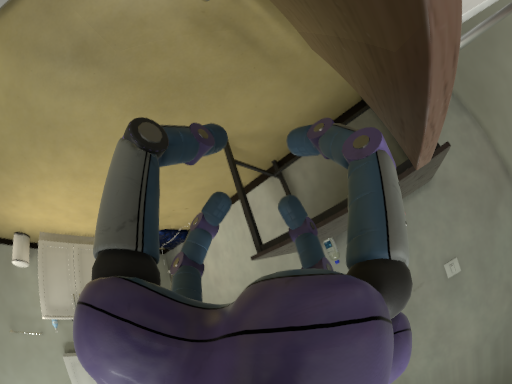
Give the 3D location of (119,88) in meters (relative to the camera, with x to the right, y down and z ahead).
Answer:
(-0.574, -0.435, 0.661)

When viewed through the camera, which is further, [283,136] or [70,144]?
[283,136]

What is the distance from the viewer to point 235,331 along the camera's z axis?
0.03m

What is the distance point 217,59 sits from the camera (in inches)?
28.75

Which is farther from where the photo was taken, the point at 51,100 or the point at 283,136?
the point at 283,136

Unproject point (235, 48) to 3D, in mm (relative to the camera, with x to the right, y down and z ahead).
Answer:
(-84, -591, 708)

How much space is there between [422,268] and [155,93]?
1639mm

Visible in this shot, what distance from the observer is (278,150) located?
58.34 inches

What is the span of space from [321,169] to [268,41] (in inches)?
35.78

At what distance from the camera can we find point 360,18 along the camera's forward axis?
55 mm

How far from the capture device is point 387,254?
0.164 ft

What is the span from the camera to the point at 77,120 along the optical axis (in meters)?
0.67

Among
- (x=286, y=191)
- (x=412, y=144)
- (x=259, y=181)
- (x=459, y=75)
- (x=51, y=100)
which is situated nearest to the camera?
(x=412, y=144)

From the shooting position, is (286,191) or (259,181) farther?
(259,181)

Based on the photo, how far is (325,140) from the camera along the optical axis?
109 millimetres

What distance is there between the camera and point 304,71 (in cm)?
91.0

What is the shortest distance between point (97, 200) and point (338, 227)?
160.3 centimetres

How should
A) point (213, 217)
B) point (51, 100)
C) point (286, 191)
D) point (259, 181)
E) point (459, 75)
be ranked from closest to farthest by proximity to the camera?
point (213, 217) → point (51, 100) → point (459, 75) → point (286, 191) → point (259, 181)

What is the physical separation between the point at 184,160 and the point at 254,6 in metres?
0.81

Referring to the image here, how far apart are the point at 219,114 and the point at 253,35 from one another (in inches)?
17.70

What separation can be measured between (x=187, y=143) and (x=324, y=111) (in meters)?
1.33

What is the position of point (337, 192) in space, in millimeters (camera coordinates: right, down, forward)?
(531, 3, 1278)

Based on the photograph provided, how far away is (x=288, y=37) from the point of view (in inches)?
28.16
